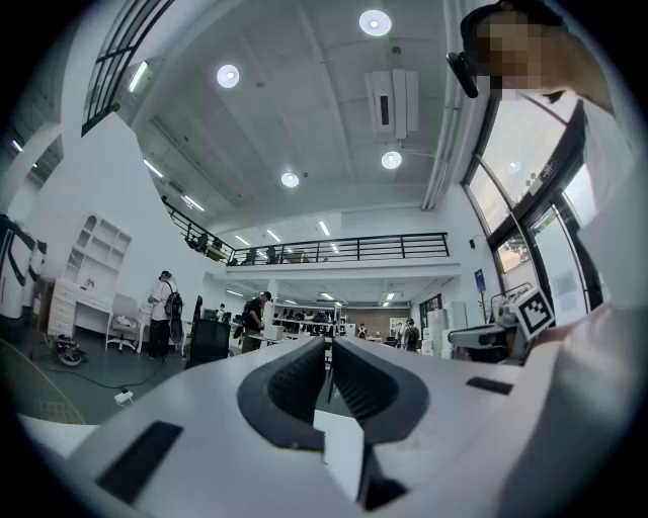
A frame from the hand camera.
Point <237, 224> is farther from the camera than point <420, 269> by 2.99 m.
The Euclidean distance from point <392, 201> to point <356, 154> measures 1.95 m.
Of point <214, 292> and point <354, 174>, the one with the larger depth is point <214, 292>.
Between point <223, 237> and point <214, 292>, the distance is 3.69 m.
